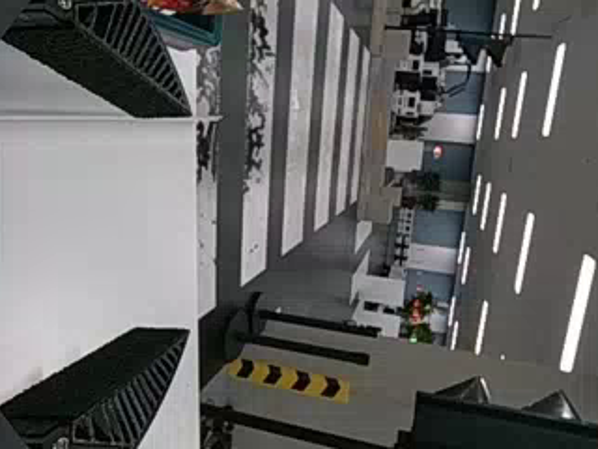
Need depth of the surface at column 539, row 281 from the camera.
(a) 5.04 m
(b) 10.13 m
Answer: (a)
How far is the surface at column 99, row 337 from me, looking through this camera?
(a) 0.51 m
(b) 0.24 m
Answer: (a)
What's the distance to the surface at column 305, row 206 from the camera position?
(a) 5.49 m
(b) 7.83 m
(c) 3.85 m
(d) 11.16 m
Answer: (c)
